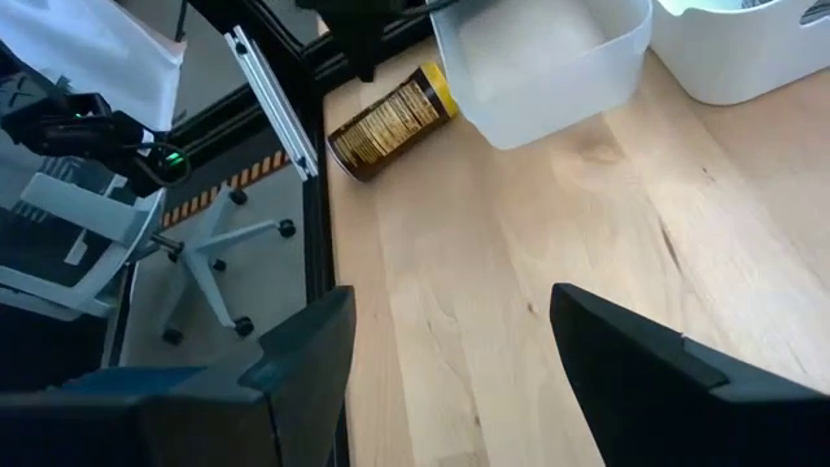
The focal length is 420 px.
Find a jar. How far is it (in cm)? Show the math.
Position in the image: (388, 119)
Opposite edges: (377, 100), (412, 147)
Size in the image = sqrt((412 - 377)^2 + (147 - 100)^2) = 59 px
True size: about 4.7 cm
Distance = focal length * true size / size in the image = 420 * 4.7 / 59 = 33.5 cm
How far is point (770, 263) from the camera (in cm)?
21.8
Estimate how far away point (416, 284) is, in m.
0.312
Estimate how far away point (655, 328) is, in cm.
8.1
